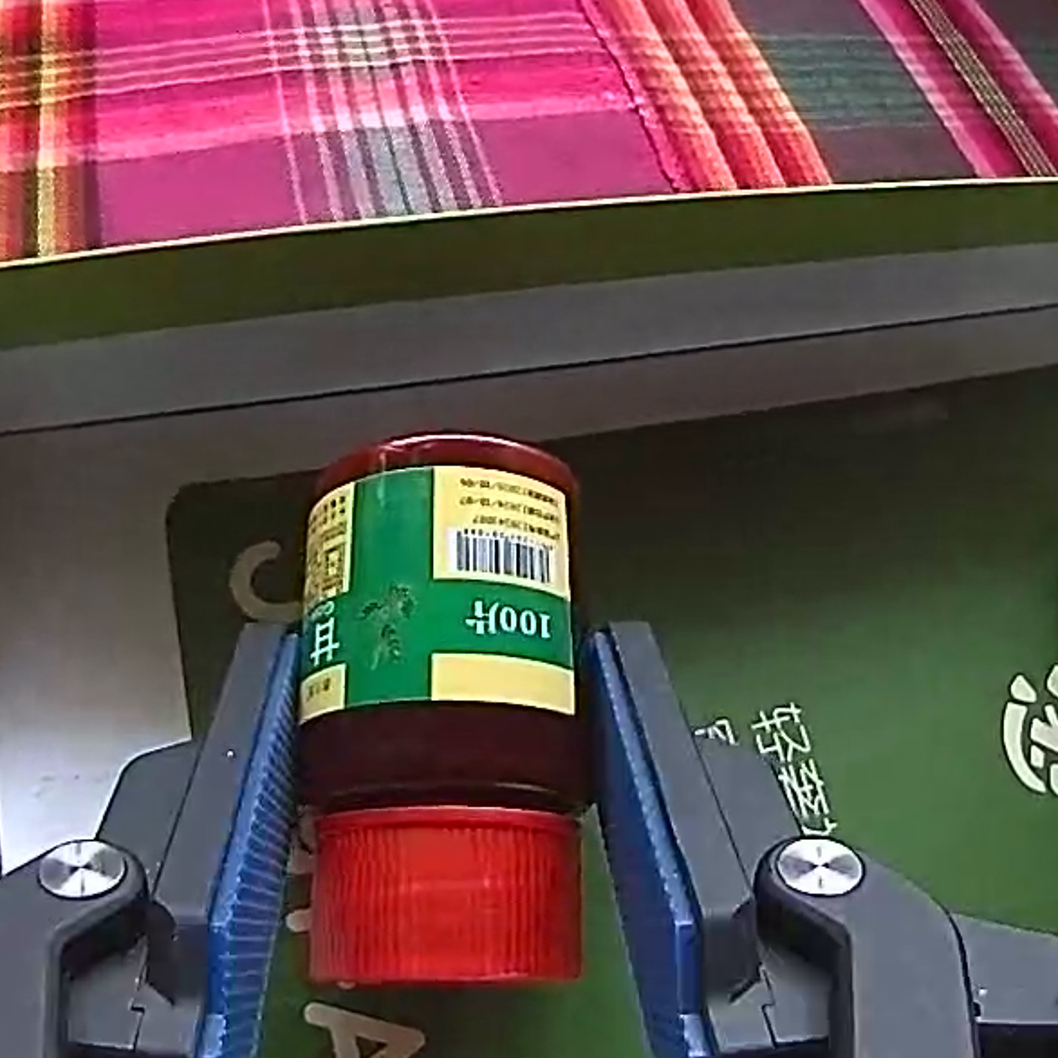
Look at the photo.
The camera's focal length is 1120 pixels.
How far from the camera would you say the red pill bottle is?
Around 10 cm
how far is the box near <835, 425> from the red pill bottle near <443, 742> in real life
Around 9 cm
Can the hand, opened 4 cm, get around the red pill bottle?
Yes
